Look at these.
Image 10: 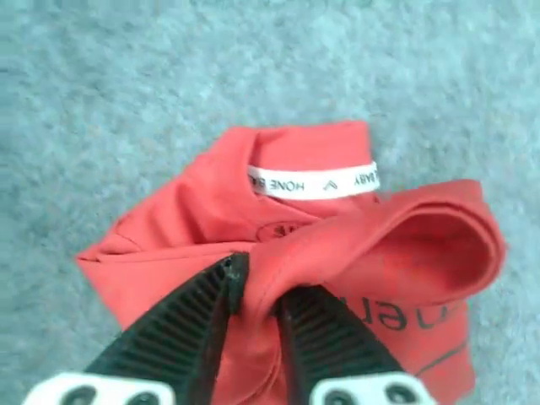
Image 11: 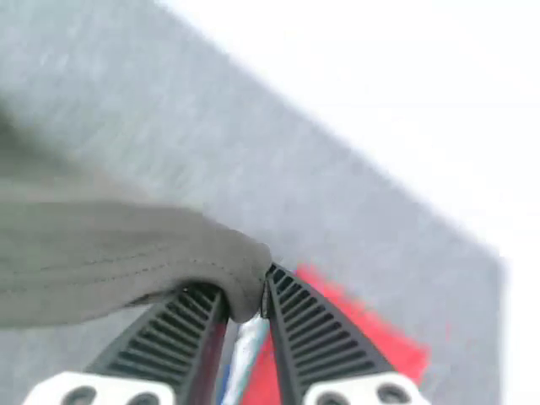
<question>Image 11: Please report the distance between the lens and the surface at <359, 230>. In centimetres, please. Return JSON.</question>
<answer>{"result_cm": 49.0}</answer>
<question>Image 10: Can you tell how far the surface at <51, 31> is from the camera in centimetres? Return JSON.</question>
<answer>{"result_cm": 14.7}</answer>
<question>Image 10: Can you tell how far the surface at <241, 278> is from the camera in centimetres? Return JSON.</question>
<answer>{"result_cm": 11.8}</answer>
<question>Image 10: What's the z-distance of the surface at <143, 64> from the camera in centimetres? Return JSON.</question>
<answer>{"result_cm": 15.4}</answer>
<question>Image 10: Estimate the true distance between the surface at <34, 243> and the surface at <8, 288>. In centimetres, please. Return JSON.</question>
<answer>{"result_cm": 2.4}</answer>
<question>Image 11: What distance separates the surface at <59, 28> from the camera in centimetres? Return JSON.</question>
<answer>{"result_cm": 39.0}</answer>
